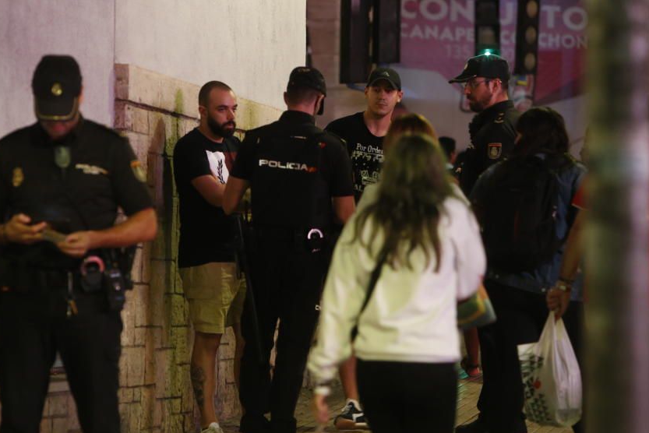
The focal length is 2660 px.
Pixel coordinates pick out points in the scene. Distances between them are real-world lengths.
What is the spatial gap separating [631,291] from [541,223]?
279 inches

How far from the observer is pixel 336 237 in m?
15.7

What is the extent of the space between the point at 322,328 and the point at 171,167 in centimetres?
678

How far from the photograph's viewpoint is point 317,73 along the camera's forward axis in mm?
14705

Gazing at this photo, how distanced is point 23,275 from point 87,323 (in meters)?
0.32

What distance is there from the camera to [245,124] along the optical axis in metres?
18.0

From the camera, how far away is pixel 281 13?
775 inches

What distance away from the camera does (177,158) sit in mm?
15491

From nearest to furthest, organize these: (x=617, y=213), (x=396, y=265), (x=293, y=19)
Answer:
(x=617, y=213) < (x=396, y=265) < (x=293, y=19)

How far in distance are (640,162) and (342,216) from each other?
8599 mm

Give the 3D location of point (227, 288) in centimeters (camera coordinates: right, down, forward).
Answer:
(-57, 42, 1562)

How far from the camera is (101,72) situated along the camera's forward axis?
47.9 ft

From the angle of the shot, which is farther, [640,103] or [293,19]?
[293,19]

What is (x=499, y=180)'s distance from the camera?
517 inches

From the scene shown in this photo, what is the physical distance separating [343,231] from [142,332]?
19.3 ft

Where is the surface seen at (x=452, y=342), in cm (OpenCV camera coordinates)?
(44, 44, 926)

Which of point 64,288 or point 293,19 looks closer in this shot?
point 64,288

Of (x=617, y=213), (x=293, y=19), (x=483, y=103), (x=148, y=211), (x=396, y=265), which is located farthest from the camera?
(x=293, y=19)

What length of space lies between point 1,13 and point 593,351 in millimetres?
7695

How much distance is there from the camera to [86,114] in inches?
566

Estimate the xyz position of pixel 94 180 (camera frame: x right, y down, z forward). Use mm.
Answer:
(-932, -147, 10787)

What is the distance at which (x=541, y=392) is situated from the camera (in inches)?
497

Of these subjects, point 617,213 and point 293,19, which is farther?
point 293,19
